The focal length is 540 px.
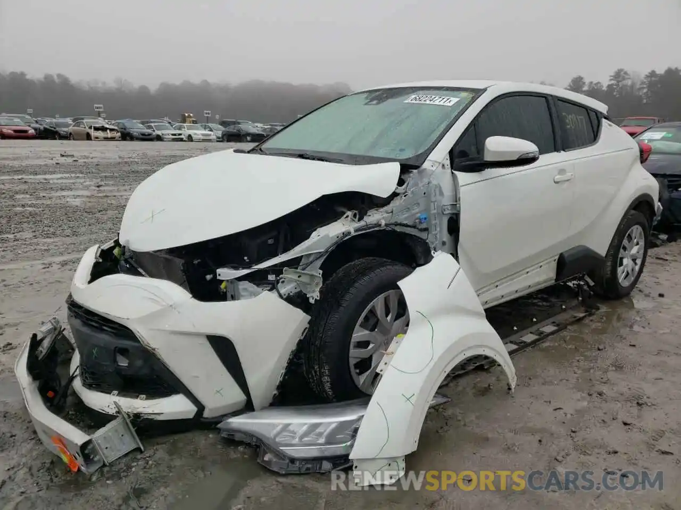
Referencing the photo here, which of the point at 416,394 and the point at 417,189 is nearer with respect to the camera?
the point at 416,394

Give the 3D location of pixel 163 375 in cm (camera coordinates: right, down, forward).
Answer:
(-75, 51, 227)

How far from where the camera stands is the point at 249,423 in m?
2.28

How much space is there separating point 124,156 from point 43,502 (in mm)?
18523

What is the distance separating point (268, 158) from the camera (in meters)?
3.21

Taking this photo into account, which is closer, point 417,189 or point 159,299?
point 159,299

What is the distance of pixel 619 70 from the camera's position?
55.3m

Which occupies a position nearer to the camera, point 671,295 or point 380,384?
point 380,384

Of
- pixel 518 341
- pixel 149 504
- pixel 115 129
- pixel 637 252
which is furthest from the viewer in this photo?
pixel 115 129

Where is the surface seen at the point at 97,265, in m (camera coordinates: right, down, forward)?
(-1.32, 0.06, 2.92)

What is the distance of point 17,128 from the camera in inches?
1115

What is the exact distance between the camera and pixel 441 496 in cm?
220

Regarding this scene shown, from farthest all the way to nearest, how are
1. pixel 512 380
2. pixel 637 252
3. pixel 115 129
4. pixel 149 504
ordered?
pixel 115 129
pixel 637 252
pixel 512 380
pixel 149 504

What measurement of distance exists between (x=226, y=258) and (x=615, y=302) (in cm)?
353

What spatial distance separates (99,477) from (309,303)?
1.16m

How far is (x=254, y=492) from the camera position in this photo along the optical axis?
2201 mm

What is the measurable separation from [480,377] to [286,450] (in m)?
1.45

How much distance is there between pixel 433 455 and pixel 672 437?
1225 millimetres

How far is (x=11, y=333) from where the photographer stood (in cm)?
371

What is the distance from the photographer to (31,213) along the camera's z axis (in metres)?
7.91

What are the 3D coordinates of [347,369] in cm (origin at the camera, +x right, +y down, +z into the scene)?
(3, 53, 247)

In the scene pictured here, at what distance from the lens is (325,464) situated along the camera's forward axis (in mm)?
2238

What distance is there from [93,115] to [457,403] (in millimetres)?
86286
